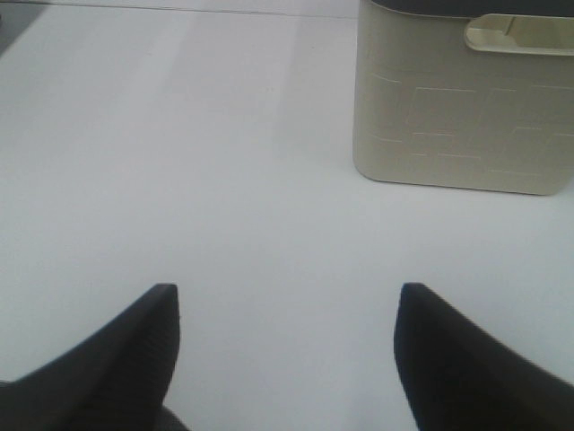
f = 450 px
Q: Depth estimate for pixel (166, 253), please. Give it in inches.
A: I'd estimate 16.2 in.
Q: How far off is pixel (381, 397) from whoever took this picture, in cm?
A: Estimated at 33.3 cm.
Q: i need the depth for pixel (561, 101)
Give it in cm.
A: It's about 35.3 cm away.
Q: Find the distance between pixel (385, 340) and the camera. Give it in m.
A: Pixel (385, 340) sits about 0.359 m away.
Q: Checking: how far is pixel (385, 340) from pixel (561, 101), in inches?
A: I get 9.1 in.
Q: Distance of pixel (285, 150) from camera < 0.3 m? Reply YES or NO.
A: NO.
